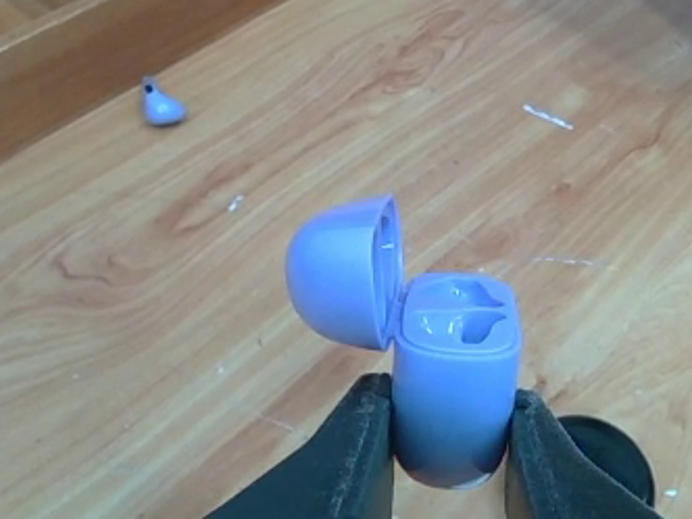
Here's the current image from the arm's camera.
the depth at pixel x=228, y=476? 27.2 cm
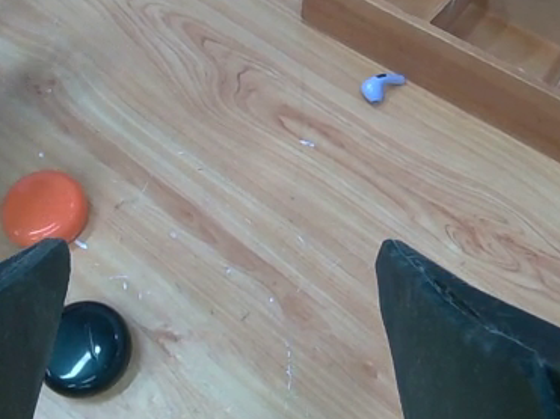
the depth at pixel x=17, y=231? 32.0 cm
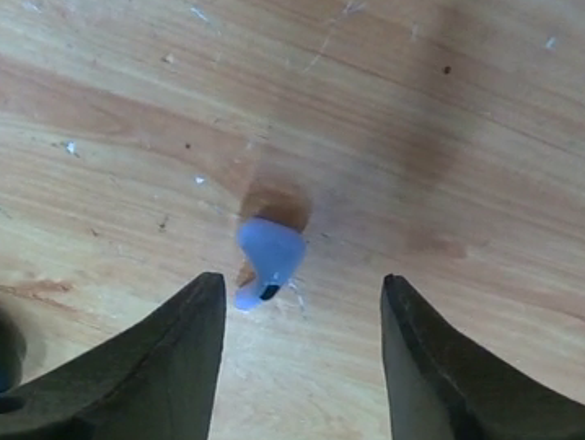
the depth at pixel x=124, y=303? 17.9 cm
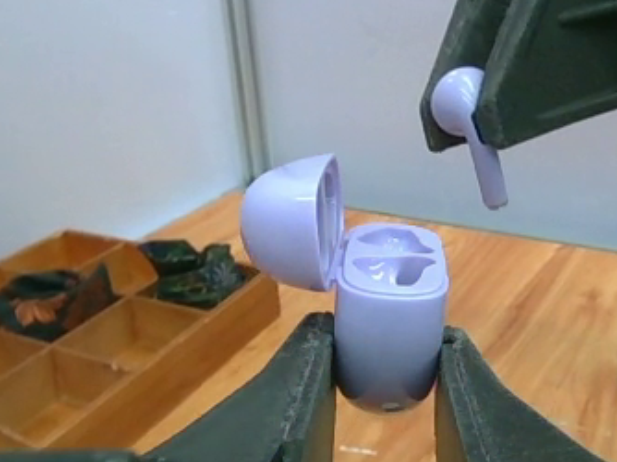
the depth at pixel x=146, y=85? 87.5 cm
